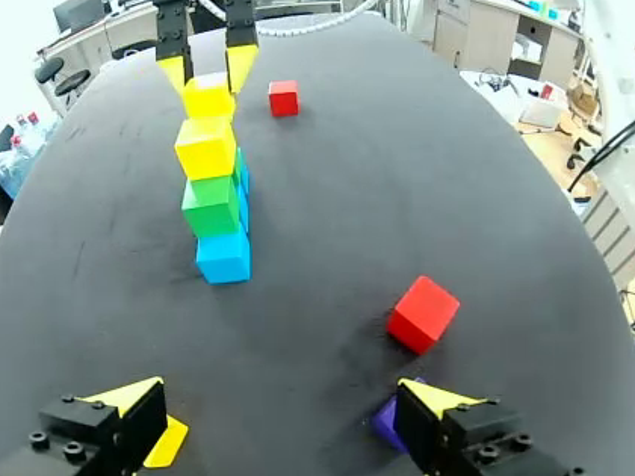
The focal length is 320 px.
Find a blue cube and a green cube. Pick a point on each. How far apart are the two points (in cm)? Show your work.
Blue cube: pixel (223, 260), depth ~ 20.2 cm
Green cube: pixel (209, 204), depth ~ 18.4 cm
Offset in the image plane ~ 3.3 cm
Depth offset = 20.2 - 18.4 = 1.8 cm
Distance = sqrt(offset in the image plane**2 + depth offset**2) = sqrt(3.3**2 + 1.8**2) = 3.8 cm
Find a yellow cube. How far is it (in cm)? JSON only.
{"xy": [206, 147], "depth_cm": 17.4}
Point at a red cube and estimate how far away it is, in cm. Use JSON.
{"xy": [424, 313], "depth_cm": 16.3}
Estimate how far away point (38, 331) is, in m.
0.221
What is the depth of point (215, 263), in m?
0.203
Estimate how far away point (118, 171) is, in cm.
31.8
